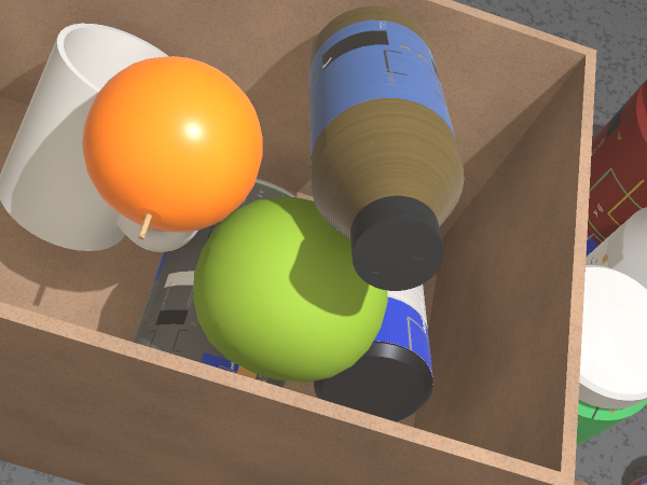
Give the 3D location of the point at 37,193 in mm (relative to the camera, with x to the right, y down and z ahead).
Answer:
(-132, -23, 411)

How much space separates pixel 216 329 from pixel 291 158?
178 mm

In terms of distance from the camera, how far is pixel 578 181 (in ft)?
1.189

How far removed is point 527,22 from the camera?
25.81 inches

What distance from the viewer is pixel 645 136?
46.0 cm

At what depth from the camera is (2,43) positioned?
467 millimetres

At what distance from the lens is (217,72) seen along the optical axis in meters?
0.348

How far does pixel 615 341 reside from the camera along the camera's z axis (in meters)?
0.387

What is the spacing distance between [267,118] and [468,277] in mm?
134

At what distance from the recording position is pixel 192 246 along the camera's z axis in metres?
0.418

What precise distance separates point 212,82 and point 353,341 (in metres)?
0.112

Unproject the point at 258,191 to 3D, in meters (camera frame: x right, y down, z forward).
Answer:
(-0.031, -0.025, 0.432)

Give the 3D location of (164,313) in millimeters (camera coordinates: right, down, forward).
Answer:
(-71, 32, 401)

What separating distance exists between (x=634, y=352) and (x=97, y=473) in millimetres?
239

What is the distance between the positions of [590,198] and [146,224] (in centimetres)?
26.9

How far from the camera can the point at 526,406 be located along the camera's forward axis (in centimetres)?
34.2

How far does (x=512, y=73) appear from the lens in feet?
1.368

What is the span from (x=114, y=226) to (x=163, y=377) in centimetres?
16.2
